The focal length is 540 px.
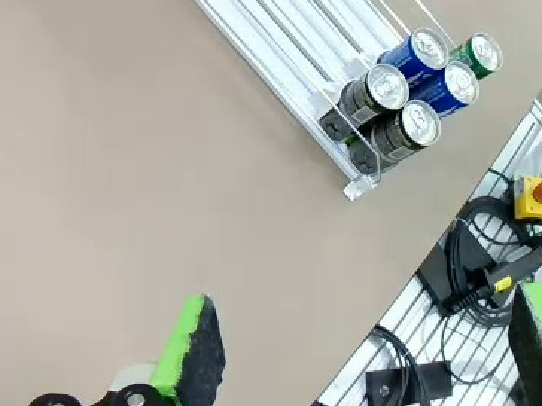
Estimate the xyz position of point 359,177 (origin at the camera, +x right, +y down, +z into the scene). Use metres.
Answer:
(0.105, -0.030, 0.638)

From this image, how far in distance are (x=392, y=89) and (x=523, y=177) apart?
1.775ft

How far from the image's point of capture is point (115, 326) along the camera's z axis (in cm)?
50.5

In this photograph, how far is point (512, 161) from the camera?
979mm

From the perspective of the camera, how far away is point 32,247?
48.9cm

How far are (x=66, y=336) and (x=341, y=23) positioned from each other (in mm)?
515

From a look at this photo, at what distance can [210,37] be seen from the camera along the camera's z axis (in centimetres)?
61.3

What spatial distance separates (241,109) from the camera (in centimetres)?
60.9

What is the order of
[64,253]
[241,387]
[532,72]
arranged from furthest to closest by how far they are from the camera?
[532,72] > [241,387] > [64,253]

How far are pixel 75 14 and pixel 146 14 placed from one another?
8.4 centimetres

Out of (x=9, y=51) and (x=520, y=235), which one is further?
(x=520, y=235)

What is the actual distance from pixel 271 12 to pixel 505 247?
598 millimetres

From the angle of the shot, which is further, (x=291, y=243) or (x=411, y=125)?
(x=291, y=243)

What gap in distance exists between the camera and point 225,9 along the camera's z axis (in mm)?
622

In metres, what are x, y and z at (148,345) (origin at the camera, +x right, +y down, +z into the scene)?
(-0.122, 0.142, 0.513)

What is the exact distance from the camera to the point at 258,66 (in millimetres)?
622

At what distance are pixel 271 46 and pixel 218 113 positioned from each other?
116 millimetres

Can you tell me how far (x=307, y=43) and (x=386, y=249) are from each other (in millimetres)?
275

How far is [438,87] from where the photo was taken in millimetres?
568

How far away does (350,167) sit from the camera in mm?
642

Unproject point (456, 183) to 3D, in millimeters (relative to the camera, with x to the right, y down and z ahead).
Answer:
(255, -24, 714)

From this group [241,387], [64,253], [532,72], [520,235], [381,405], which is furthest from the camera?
[520,235]

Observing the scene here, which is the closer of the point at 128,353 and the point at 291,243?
the point at 128,353
